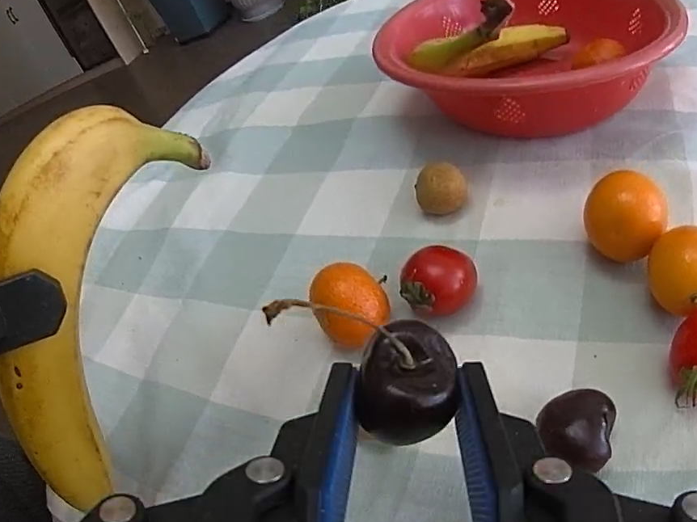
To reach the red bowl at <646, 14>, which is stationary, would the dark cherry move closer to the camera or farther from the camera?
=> Farther.
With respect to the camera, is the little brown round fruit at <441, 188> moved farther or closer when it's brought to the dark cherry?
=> Closer.
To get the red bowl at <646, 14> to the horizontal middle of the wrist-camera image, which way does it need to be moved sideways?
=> Left.
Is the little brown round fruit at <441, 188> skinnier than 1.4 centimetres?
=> Nope.
